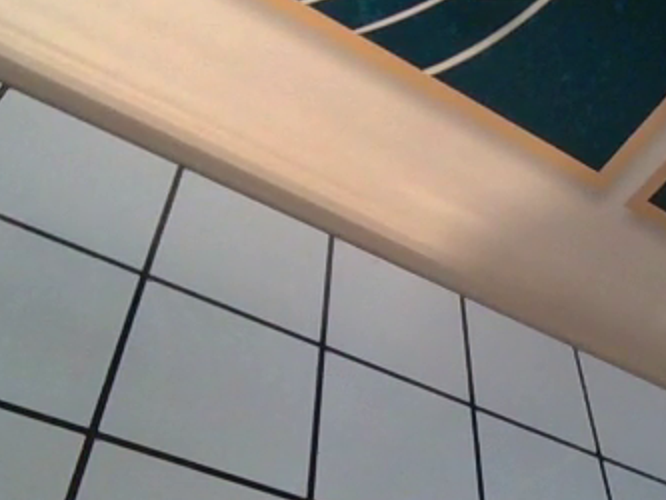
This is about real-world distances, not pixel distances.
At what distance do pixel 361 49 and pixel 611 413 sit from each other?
0.293 m

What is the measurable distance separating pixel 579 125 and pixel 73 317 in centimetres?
31.2

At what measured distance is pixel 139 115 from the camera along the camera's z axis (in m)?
0.491

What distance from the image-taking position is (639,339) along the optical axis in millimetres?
591

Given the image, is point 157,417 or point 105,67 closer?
point 157,417

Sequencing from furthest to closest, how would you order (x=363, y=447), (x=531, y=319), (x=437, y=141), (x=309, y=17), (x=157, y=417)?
(x=531, y=319), (x=437, y=141), (x=309, y=17), (x=363, y=447), (x=157, y=417)

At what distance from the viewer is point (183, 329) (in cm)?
39.5

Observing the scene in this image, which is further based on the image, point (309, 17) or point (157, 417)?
point (309, 17)

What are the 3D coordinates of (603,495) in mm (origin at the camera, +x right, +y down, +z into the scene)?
(165, 150, 459)

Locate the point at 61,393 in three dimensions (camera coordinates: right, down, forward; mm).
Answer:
(-113, 60, 338)

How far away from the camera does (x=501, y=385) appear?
487 mm

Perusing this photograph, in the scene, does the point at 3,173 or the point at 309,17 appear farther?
the point at 309,17

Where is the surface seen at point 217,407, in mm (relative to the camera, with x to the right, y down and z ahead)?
(-53, 73, 370)

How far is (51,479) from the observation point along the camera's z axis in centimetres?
30.8

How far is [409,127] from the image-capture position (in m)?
0.492

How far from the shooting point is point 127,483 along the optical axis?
0.321m

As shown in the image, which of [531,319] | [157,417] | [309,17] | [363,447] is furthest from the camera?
[531,319]

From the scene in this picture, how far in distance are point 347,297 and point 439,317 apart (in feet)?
0.223

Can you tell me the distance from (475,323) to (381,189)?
10.8cm

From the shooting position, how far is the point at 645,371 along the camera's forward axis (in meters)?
0.611

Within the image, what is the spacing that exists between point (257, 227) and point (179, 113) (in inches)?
3.29

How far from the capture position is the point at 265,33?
46.2cm

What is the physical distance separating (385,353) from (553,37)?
0.670ft
